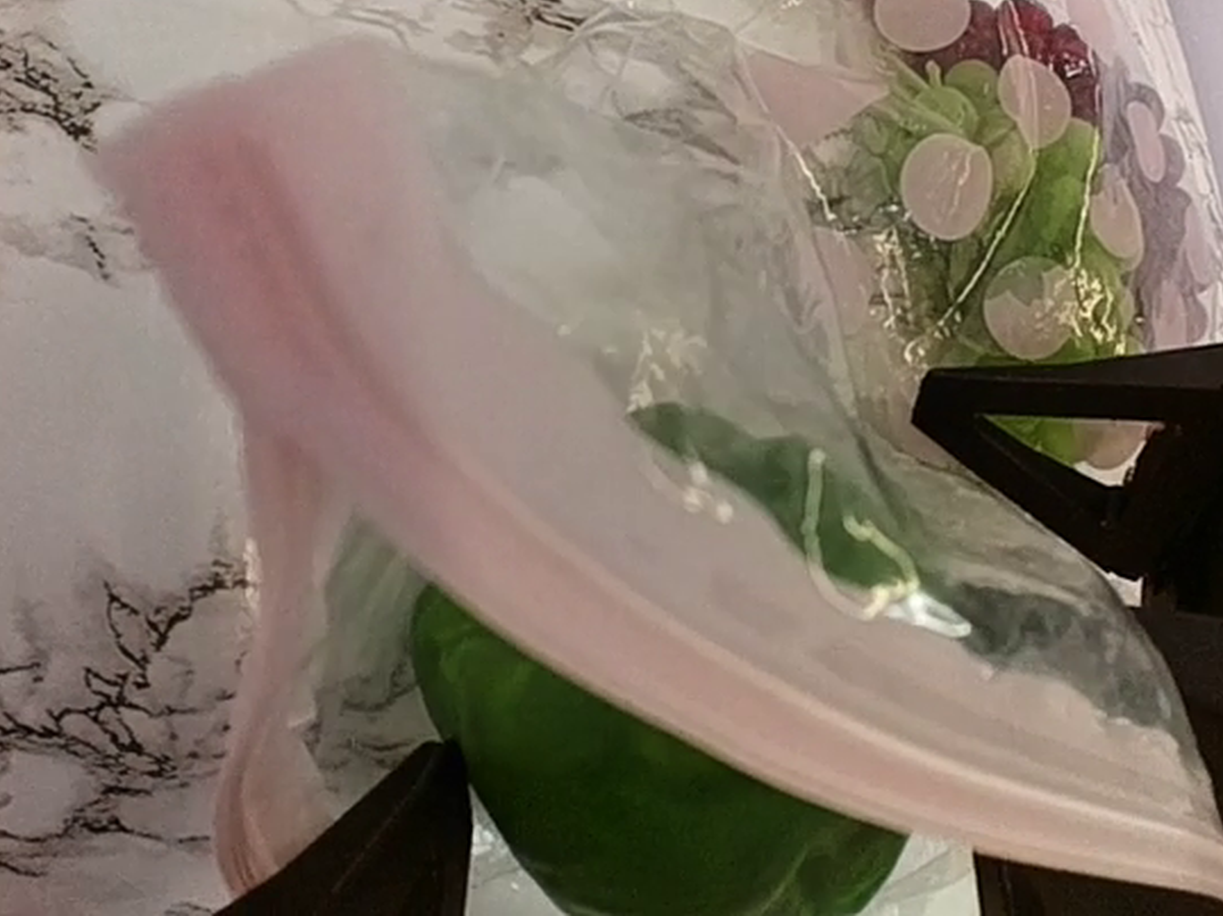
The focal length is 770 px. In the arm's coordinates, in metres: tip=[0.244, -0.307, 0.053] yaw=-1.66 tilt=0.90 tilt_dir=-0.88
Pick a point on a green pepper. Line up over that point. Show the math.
Green pepper: at (619, 814)
Going straight down, the gripper lands at: (720, 784)
Offset right in the picture ≈ -0.011 m
Offset up in the picture ≈ -0.003 m
Picture right, in the arm's axes = (cos(yaw), sin(yaw)) = (cos(-1.66), sin(-1.66)) = (-0.089, -0.996)
Picture up, in the arm's axes = (-sin(yaw), cos(yaw)) = (0.996, -0.089)
Move = offset right · picture right + offset up · picture up = -0.011 · (-0.089, -0.996) + (-0.003) · (0.996, -0.089) = (-0.002, 0.011) m
New position = tip + move = (0.244, -0.307) + (-0.002, 0.011) = (0.242, -0.296) m
Distance to move = √((-0.002)² + 0.011²) = 0.011 m
Lined up before moving (within 0.02 m)? 0.011 < 0.02, so yes
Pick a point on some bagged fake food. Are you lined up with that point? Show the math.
Bagged fake food: at (508, 323)
Going straight down, the gripper lands at: (720, 784)
Offset right in the picture ≈ -0.009 m
Offset up in the picture ≈ 0.070 m
Picture right, in the arm's axes = (cos(yaw), sin(yaw)) = (cos(-1.66), sin(-1.66)) = (-0.089, -0.996)
Picture up, in the arm's axes = (-sin(yaw), cos(yaw)) = (0.996, -0.089)
Move = offset right · picture right + offset up · picture up = -0.009 · (-0.089, -0.996) + 0.070 · (0.996, -0.089) = (0.071, 0.003) m
New position = tip + move = (0.244, -0.307) + (0.071, 0.003) = (0.315, -0.304) m
Distance to move = √(0.071² + 0.003²) = 0.071 m
Lined up (within 0.02 m)? 0.071 ≥ 0.02, so no
